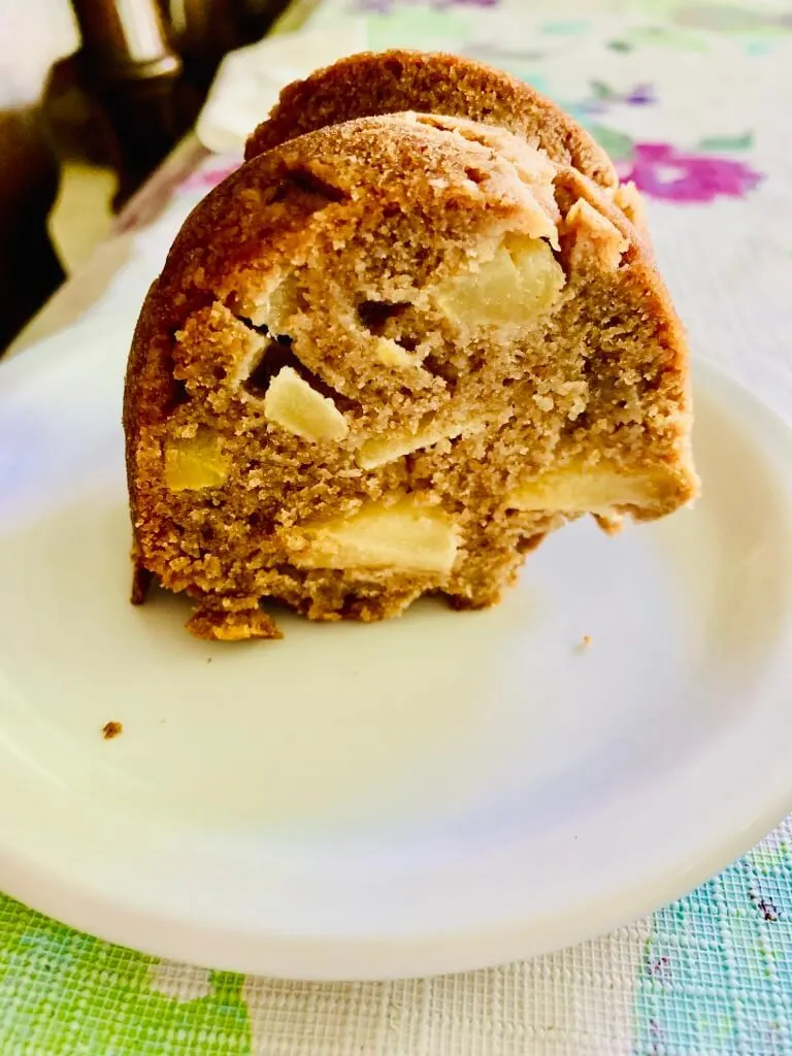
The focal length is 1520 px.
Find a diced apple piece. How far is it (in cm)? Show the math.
Position in the image: (384, 539)
Edges: (293, 555), (455, 535)
Span in the image = √((455 - 293)² + (555 - 535)²) = 163 px
Real span ≈ 2.5 cm
Depth = focal length × real span / span in the image = 1520 × 2.5 / 163 = 23.3 cm
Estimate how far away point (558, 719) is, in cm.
21.4
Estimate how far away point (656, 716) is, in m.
0.21
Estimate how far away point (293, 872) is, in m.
0.19
